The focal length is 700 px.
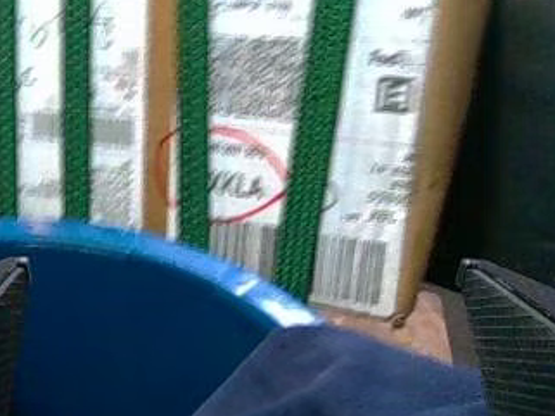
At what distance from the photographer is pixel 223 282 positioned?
0.812ft

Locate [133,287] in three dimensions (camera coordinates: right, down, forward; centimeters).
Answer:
(-5.5, 3.0, 26.4)

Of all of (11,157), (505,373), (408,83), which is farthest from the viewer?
(11,157)

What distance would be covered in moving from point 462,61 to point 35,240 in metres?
0.177

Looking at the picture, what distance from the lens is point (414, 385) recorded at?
0.548 feet

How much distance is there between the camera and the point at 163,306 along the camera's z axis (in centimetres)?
26.0

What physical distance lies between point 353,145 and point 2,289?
193 mm

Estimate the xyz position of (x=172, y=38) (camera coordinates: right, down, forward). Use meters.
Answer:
(-0.044, -0.070, 0.282)

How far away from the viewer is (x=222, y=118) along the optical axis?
0.282 m

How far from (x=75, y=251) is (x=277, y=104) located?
99mm

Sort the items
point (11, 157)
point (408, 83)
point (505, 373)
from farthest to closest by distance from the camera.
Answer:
point (11, 157) → point (408, 83) → point (505, 373)

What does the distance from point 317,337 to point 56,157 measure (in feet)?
0.540

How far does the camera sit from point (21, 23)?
302 mm

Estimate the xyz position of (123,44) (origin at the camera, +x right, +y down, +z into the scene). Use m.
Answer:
(-0.065, -0.070, 0.289)

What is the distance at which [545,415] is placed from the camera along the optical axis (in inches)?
3.66

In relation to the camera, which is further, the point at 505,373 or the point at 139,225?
the point at 139,225

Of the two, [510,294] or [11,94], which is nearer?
[510,294]

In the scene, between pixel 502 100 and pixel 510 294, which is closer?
pixel 510 294

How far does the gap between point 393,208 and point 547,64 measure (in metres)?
0.139

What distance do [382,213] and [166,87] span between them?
0.101 meters

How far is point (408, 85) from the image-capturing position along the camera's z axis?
26.0cm

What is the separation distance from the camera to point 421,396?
164 millimetres

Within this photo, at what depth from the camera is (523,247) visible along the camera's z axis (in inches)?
14.47
